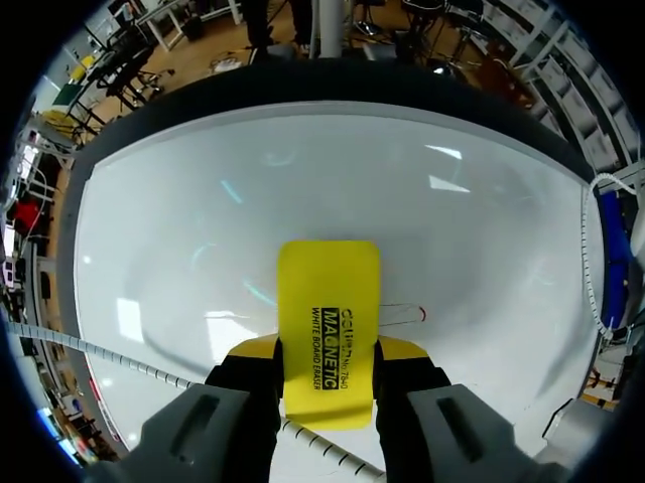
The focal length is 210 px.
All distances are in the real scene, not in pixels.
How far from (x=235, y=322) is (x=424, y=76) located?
273 mm

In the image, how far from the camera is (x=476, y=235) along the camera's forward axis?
0.127 m

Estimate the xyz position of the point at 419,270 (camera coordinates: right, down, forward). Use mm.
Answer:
(58, 15, 125)

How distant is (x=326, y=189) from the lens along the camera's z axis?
0.430 ft

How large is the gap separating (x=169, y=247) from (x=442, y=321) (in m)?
0.202

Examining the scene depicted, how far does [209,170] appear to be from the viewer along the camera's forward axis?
134 mm

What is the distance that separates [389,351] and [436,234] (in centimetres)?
8.1

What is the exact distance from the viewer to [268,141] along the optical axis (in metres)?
0.135

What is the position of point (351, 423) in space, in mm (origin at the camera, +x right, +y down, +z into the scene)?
(13, 101, 90)

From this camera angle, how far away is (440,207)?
0.425 ft

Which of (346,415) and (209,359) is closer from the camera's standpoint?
(346,415)

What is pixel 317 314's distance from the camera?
0.100m

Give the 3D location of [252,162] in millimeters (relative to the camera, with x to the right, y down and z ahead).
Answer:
(-53, -59, 134)

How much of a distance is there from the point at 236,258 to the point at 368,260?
0.267 ft

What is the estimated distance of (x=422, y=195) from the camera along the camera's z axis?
13.0cm

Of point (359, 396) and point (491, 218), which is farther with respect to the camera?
point (491, 218)

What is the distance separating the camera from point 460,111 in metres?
0.141

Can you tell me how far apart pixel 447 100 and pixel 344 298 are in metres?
0.201

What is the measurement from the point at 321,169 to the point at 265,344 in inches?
4.30

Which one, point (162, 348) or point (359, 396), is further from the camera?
point (162, 348)

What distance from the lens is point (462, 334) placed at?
0.119m
